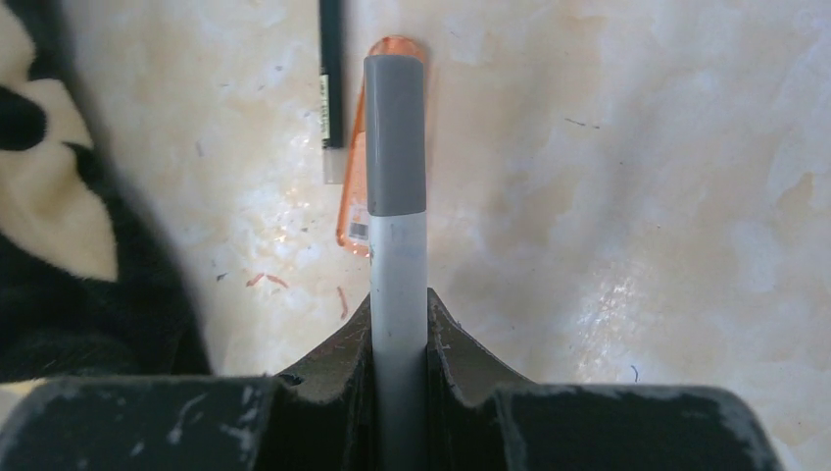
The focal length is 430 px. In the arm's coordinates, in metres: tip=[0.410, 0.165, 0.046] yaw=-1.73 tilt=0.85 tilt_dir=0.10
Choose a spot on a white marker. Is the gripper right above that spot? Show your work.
White marker: pixel (397, 265)
Where the gripper would land: (424, 283)
Gap right in the image ≈ 0.016 m, ignoring height (the point only appears left of the landing spot because of the viewpoint)
Gap up in the image ≈ 0.018 m
Image right, in the arm's axes = (cos(yaw), sin(yaw)) = (cos(-1.73), sin(-1.73)) = (-0.159, -0.987)
Image up, in the arm's axes = (-sin(yaw), cos(yaw)) = (0.987, -0.159)
Move = gap right × image right + gap up × image up = 0.016 × (-0.159, -0.987) + 0.018 × (0.987, -0.159) = (0.015, -0.019) m
Target = tip + move = (0.410, 0.165) + (0.015, -0.019) = (0.425, 0.146) m
Distance to move = √(0.015² + (-0.019)²) = 0.024 m
Lined up (within 0.02 m)? 0.024 ≥ 0.02, so no
